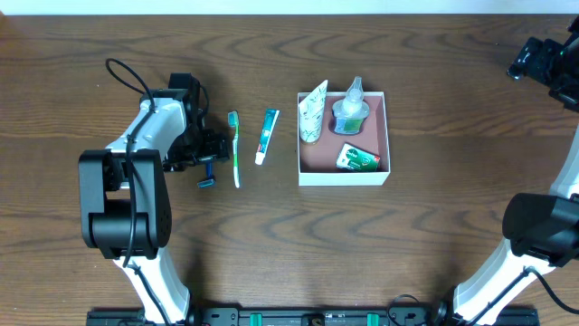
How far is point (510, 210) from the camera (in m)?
0.55
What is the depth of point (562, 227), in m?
0.46
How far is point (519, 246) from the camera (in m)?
0.52
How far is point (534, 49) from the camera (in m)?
0.65
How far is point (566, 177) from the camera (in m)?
0.47
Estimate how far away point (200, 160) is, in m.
0.85
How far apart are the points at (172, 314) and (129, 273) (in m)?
0.13
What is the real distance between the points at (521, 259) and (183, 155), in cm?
62.0
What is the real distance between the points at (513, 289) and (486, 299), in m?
0.05
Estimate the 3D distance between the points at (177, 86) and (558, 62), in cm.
61.9
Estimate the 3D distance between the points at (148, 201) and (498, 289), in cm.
49.9
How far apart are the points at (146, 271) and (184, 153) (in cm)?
31.6
